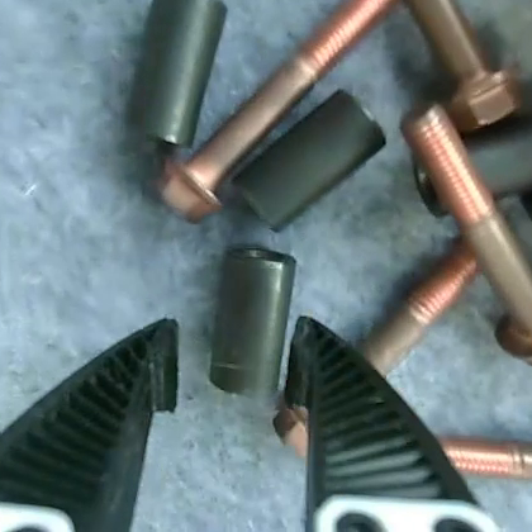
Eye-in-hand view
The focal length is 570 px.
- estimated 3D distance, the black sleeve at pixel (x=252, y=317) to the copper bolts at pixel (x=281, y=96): 0.053 m
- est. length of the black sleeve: 0.036 m
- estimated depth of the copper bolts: 0.136 m
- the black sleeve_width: 0.018 m
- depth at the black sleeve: 0.138 m
